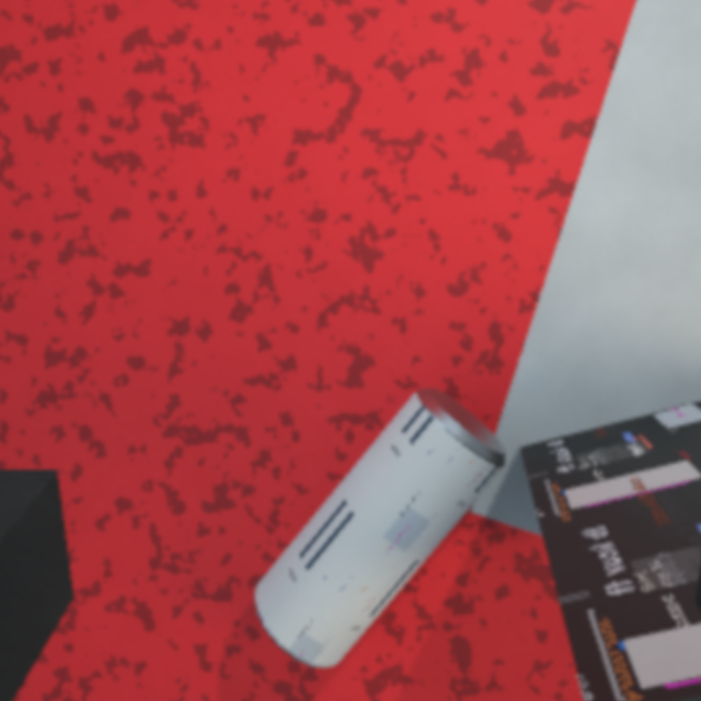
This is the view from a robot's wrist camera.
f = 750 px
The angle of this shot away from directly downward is 12 deg.
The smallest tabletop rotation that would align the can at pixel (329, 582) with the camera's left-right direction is 52 deg.
